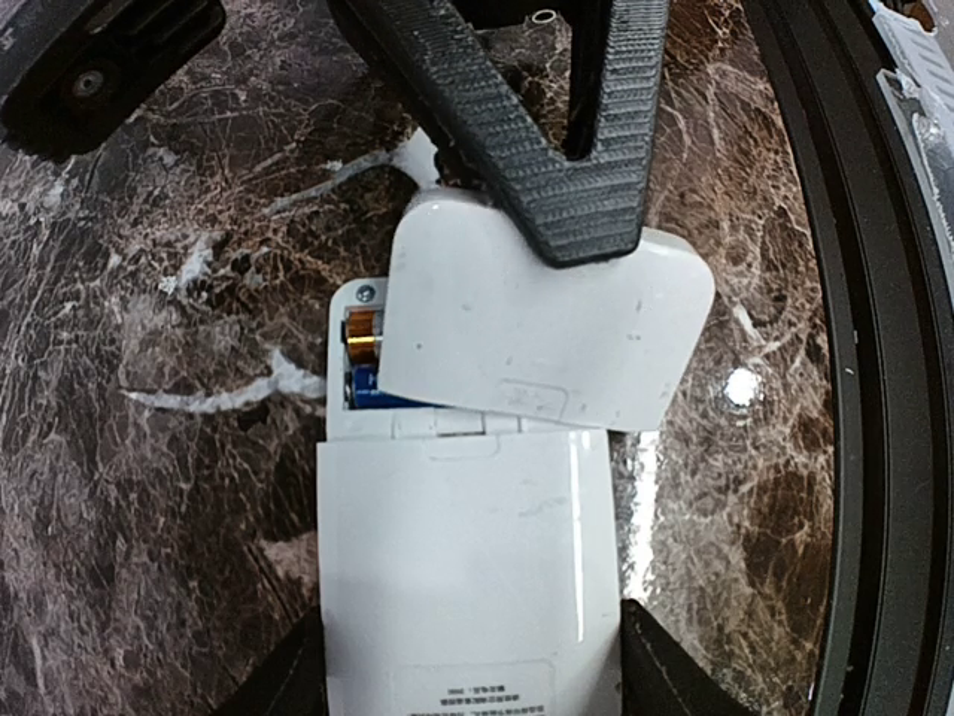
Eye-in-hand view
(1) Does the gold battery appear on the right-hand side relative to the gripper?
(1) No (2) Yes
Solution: 1
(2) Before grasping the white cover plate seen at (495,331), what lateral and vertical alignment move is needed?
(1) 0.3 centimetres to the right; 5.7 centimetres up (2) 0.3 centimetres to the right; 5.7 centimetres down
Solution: 1
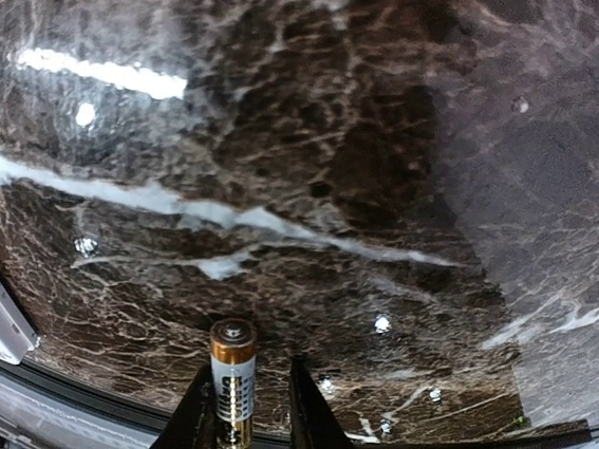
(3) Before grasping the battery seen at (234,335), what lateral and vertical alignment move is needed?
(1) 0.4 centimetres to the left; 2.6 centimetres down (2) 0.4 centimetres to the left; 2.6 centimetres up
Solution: 2
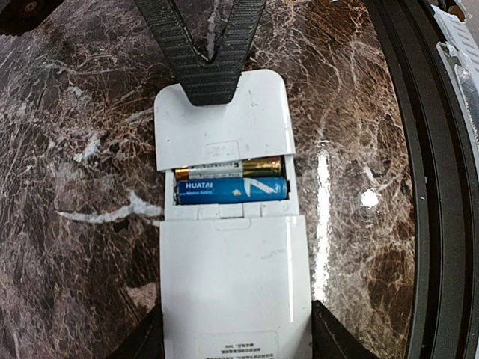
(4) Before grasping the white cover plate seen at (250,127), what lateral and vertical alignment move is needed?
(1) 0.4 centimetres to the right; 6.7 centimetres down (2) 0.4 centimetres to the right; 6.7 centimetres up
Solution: 2
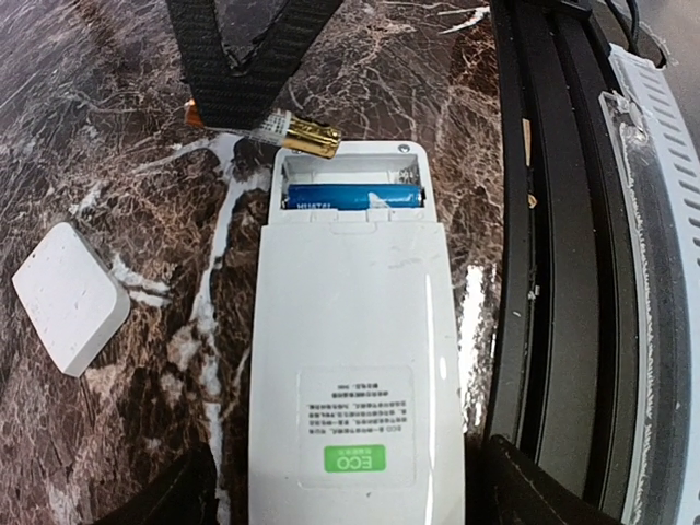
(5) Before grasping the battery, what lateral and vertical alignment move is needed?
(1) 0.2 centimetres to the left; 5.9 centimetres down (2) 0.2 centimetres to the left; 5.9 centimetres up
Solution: 2
